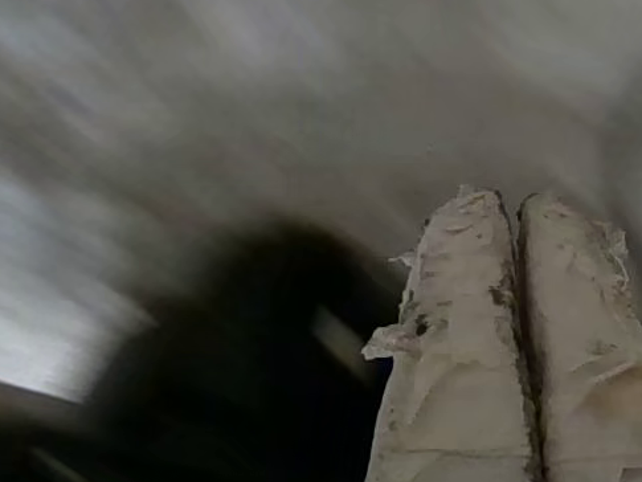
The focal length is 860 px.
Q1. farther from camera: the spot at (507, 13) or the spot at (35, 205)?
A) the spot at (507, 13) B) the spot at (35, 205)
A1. B

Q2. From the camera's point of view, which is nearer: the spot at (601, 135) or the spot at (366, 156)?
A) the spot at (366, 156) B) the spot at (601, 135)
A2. B

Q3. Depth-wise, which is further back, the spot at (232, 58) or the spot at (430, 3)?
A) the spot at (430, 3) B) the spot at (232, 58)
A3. B

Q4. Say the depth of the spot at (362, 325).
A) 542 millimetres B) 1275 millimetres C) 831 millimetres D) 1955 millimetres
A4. A

